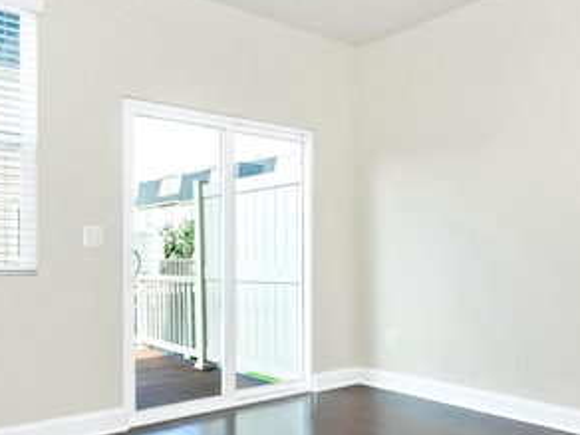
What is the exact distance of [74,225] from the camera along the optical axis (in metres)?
3.69

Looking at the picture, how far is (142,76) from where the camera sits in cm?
403

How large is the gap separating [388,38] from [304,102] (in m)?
0.89

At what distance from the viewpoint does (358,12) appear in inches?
180

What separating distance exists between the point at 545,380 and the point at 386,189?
77.2 inches

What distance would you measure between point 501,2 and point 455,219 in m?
1.51

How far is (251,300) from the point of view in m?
5.24

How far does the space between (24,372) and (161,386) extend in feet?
4.88

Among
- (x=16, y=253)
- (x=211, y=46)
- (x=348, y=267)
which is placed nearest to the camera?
(x=16, y=253)

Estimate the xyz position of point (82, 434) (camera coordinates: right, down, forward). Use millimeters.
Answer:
(-1242, 1310, 3614)

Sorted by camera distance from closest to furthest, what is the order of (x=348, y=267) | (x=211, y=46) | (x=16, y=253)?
(x=16, y=253), (x=211, y=46), (x=348, y=267)

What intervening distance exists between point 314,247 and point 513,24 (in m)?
2.18

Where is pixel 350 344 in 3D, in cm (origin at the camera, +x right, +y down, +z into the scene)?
(53, 110, 510)

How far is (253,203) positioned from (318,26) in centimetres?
150

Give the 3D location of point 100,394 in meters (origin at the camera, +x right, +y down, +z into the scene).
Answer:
(-1.16, 1.10, 3.71)

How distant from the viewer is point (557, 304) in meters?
3.72

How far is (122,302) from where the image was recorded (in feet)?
12.6

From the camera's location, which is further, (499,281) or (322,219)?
(322,219)

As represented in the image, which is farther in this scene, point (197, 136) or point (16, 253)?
point (197, 136)

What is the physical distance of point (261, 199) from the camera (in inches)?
200

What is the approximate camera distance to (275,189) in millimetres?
5051

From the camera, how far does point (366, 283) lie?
5.10m
